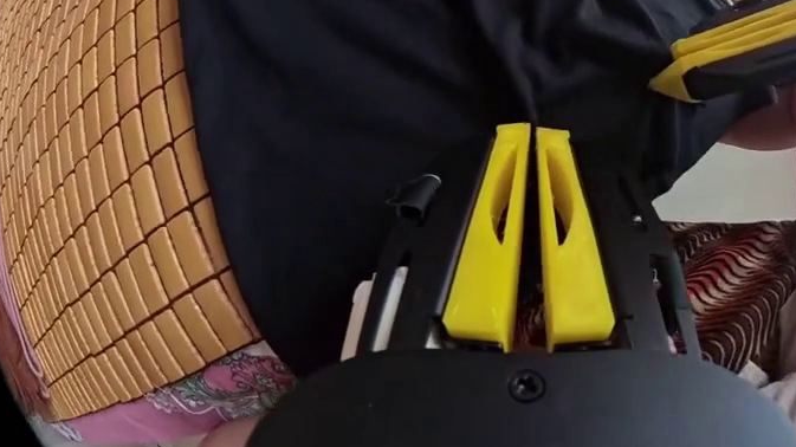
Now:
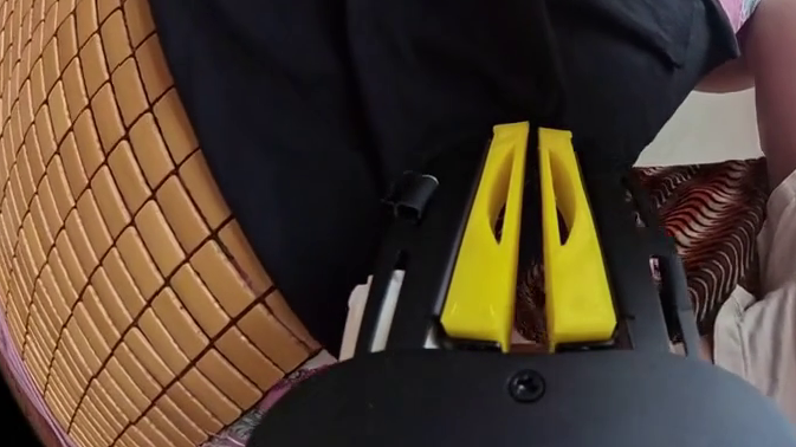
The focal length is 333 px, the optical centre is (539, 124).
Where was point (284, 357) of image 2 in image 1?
[227, 334]
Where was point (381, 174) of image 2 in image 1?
[349, 180]
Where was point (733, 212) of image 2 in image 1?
[759, 279]
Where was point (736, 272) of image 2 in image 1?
[750, 348]
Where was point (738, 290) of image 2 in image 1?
[751, 367]
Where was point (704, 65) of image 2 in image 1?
[736, 111]
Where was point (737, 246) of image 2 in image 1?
[755, 318]
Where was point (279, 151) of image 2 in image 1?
[261, 142]
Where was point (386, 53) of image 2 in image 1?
[375, 64]
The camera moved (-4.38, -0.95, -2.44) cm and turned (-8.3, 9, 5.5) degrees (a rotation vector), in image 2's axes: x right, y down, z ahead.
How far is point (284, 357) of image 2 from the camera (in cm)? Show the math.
Same point in image 1: (227, 334)
Lens distortion: too large to triangulate
Depth by eye ≈ 13.9 cm
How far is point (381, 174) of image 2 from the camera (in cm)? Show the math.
Same point in image 1: (349, 180)
Lens distortion: too large to triangulate
Depth by eye ≈ 19.2 cm
